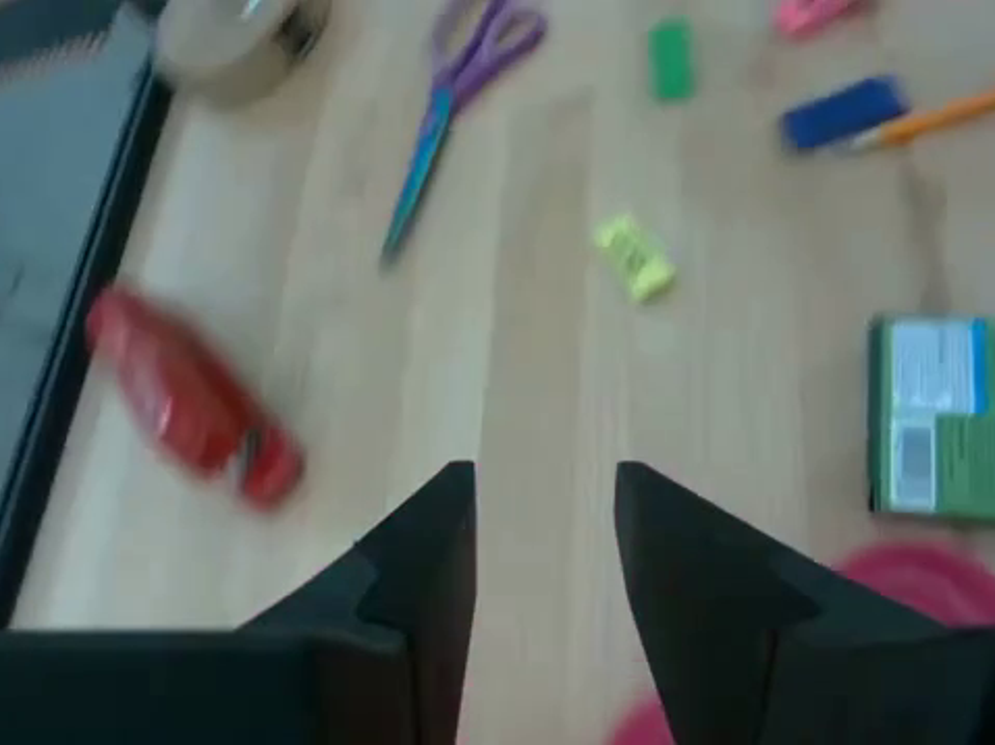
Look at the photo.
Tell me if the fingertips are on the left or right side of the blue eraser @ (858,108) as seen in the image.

left

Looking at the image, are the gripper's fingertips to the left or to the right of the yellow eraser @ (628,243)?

left

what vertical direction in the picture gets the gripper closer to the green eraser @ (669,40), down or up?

up

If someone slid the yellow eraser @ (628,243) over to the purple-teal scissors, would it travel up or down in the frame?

up

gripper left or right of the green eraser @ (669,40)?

left

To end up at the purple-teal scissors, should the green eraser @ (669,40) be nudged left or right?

left

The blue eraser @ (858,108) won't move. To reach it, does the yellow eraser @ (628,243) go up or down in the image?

up

